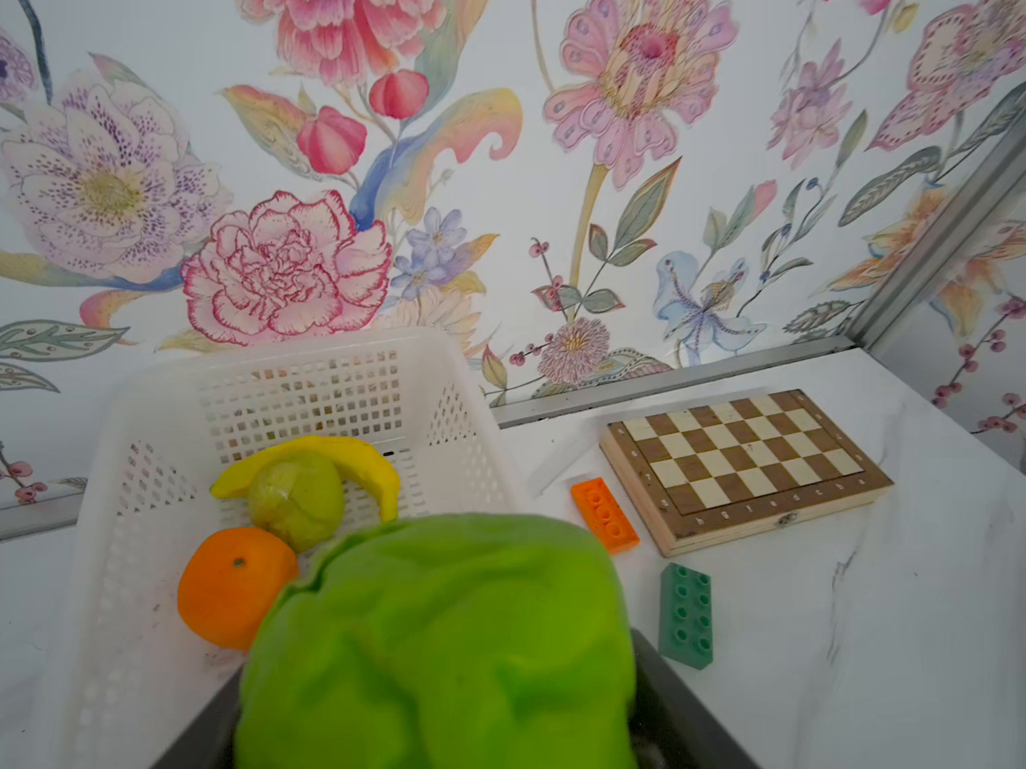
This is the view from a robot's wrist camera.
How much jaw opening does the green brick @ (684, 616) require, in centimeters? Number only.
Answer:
3.8
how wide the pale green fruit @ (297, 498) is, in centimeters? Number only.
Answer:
7.5
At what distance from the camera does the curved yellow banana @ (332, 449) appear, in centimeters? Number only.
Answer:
39.0
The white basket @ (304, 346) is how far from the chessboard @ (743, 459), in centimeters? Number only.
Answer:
41.4
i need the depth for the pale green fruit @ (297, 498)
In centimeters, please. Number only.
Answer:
32.8
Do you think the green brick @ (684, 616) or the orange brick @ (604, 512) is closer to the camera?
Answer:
green brick
